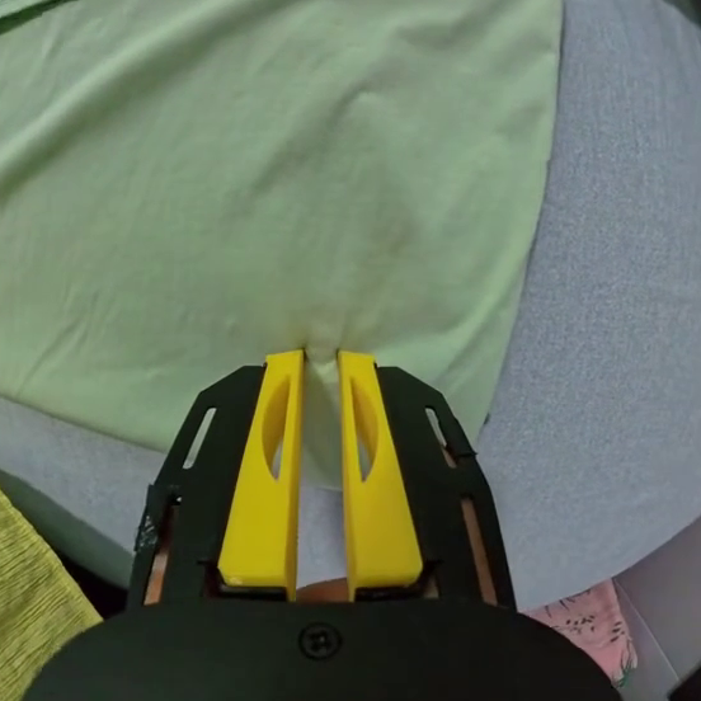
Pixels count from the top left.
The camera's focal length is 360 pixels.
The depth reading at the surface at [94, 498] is 256 mm.
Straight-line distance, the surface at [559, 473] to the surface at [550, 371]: 97 mm.
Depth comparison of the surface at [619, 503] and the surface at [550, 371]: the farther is the surface at [619, 503].
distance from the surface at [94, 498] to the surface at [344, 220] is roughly 322 mm
